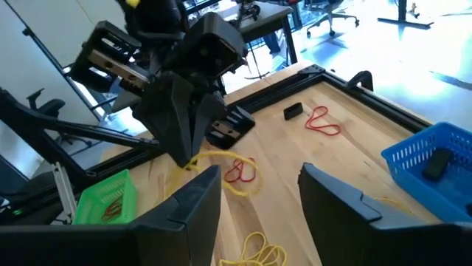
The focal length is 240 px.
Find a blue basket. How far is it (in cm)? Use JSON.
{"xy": [400, 155], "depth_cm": 35.9}
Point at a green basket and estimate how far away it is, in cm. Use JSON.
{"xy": [115, 191], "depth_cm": 56.3}
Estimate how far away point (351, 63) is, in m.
2.54
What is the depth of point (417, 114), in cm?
44.7
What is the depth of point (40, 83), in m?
2.78
